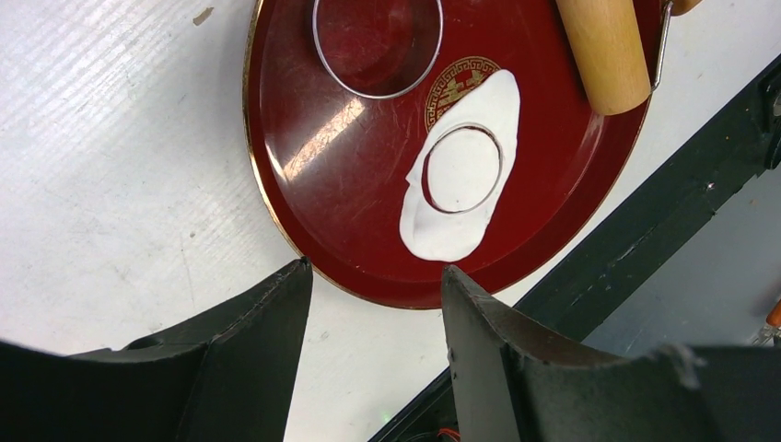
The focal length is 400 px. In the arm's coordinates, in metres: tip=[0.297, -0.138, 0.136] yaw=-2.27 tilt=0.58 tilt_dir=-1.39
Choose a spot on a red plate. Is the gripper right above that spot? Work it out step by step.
Red plate: pixel (334, 140)
Where the gripper would land: (307, 173)
Gap right in the image ≈ 0.019 m
Gap up in the image ≈ 0.020 m
Image right, in the arm's axes = (cos(yaw), sin(yaw)) = (cos(-2.27), sin(-2.27)) = (-0.644, -0.765)
Image up, in the arm's axes = (-sin(yaw), cos(yaw)) = (0.765, -0.644)
Move = gap right * image right + gap up * image up = 0.019 * (-0.644, -0.765) + 0.020 * (0.765, -0.644) = (0.003, -0.027) m
Target = tip + move = (0.297, -0.138) + (0.003, -0.027) = (0.300, -0.165) m
Distance to move = sqrt(0.003^2 + (-0.027)^2) = 0.027 m
Lined up (within 0.02 m)? 0.027 >= 0.02, so no
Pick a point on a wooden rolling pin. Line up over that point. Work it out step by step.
Wooden rolling pin: pixel (600, 20)
Where the gripper would land: (307, 173)
Gap right in the image ≈ 0.182 m
Gap up in the image ≈ 0.089 m
Image right, in the arm's axes = (cos(yaw), sin(yaw)) = (cos(-2.27), sin(-2.27)) = (-0.644, -0.765)
Image up, in the arm's axes = (-sin(yaw), cos(yaw)) = (0.765, -0.644)
Move = gap right * image right + gap up * image up = 0.182 * (-0.644, -0.765) + 0.089 * (0.765, -0.644) = (-0.049, -0.197) m
Target = tip + move = (0.297, -0.138) + (-0.049, -0.197) = (0.248, -0.335) m
Distance to move = sqrt((-0.049)^2 + (-0.197)^2) = 0.203 m
Lined up to begin with (within 0.02 m)? 0.203 >= 0.02, so no
